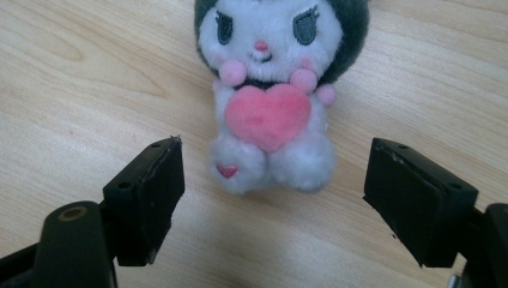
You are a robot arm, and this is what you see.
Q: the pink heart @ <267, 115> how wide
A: The physical width of the pink heart @ <267, 115> comes out to 2.6 cm.
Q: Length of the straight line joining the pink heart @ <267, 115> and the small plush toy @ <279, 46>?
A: The distance separating the pink heart @ <267, 115> and the small plush toy @ <279, 46> is roughly 2.6 cm.
